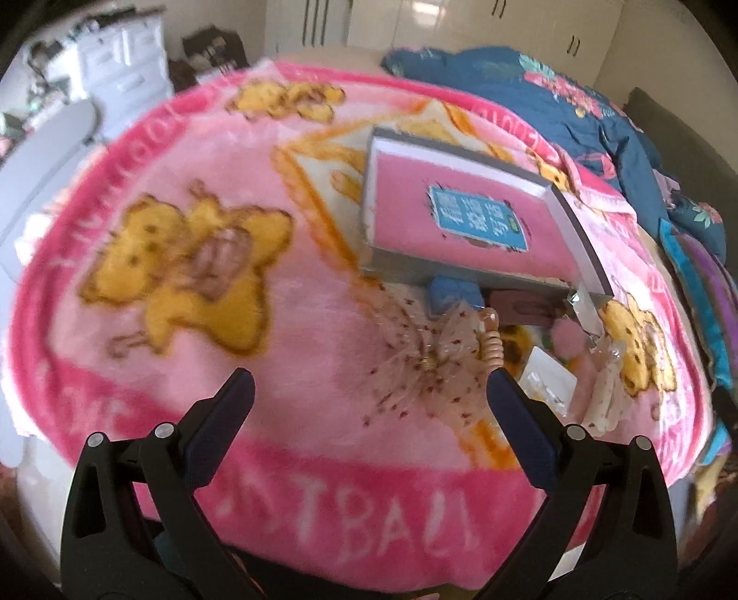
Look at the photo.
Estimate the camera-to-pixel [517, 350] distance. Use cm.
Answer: 22.0
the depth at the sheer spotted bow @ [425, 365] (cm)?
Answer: 17.7
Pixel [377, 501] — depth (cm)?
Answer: 14.0
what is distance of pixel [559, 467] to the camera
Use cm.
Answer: 5.3
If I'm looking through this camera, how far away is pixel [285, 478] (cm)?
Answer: 13.3
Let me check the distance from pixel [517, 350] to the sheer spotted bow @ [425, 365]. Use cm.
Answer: 10.2
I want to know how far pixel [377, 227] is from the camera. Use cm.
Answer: 27.4
